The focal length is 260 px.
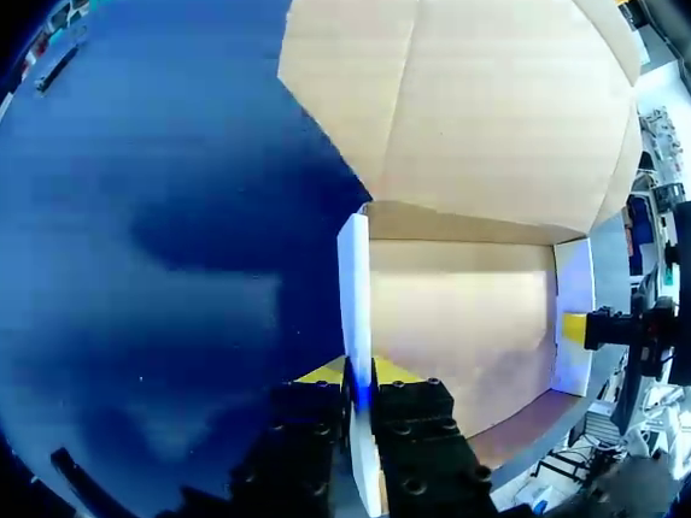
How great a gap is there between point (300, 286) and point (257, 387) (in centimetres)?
5.4

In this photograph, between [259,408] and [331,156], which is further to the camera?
[331,156]

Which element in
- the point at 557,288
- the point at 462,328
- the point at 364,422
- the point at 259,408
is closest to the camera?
the point at 364,422

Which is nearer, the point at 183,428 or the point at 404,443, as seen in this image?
the point at 404,443

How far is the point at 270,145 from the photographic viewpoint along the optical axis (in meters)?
0.12

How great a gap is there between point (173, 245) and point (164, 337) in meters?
0.04

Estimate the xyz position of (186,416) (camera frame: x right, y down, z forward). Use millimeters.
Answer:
(-82, 78, 92)

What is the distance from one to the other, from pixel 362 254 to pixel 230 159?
8.8 centimetres

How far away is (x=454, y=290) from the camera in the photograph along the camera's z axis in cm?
12.6

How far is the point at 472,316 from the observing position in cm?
12.6

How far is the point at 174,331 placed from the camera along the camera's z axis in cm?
9.8

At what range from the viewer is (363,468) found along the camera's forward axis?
0.260 ft

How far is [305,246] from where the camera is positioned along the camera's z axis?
11.9 centimetres

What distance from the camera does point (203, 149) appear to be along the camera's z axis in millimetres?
111

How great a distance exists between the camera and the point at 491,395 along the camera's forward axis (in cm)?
12.6

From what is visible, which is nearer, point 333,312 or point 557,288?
point 333,312

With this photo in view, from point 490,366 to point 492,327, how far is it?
25mm

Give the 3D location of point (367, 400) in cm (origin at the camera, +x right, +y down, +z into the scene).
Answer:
(0.7, 5.3, 8.5)

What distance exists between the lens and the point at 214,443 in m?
0.09

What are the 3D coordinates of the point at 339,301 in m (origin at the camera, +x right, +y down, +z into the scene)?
(-0.003, 0.020, 0.119)

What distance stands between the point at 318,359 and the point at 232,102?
14.9 cm

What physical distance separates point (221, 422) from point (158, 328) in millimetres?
55

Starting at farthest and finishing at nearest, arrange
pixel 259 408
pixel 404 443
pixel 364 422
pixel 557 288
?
1. pixel 557 288
2. pixel 259 408
3. pixel 364 422
4. pixel 404 443
